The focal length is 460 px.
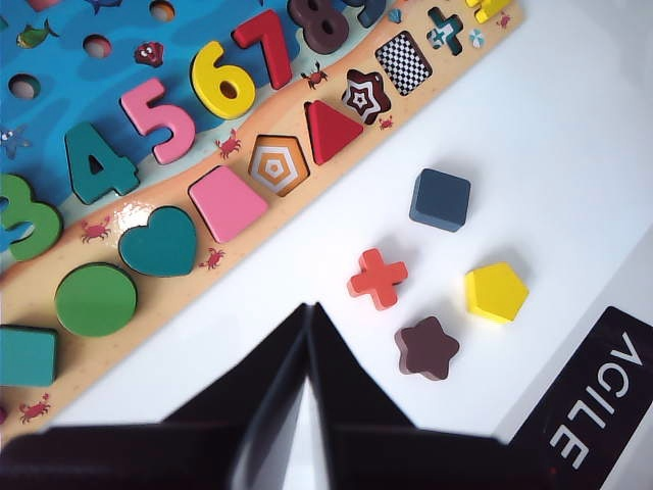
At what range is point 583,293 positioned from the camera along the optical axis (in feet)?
1.09

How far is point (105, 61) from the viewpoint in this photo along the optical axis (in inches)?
9.75

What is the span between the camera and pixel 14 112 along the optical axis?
231mm

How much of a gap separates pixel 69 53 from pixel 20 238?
3.89 inches

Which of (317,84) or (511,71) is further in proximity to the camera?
(511,71)

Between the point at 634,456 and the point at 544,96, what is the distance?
271 millimetres

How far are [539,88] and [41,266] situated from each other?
350 mm

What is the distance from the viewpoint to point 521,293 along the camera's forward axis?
29.9cm

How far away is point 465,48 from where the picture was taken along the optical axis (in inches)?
13.44

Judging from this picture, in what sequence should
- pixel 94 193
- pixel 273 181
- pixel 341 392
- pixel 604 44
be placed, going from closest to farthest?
1. pixel 341 392
2. pixel 94 193
3. pixel 273 181
4. pixel 604 44

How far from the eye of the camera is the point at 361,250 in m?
0.28

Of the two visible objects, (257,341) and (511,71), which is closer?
(257,341)

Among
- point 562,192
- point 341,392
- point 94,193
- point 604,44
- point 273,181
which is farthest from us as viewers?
point 604,44

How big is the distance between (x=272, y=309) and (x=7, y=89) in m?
0.17

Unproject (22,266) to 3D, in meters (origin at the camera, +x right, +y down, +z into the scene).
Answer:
(-0.152, 0.010, 0.226)

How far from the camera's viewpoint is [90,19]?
247 mm

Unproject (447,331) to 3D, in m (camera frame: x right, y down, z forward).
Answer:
(0.070, 0.053, 0.289)

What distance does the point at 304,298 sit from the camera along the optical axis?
0.27m

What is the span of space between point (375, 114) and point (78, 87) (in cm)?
17.4

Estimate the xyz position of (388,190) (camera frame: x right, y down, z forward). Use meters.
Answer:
(0.034, -0.036, 0.300)

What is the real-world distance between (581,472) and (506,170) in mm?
211

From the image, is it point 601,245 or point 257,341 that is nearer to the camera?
point 257,341

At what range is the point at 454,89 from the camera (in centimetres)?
33.4
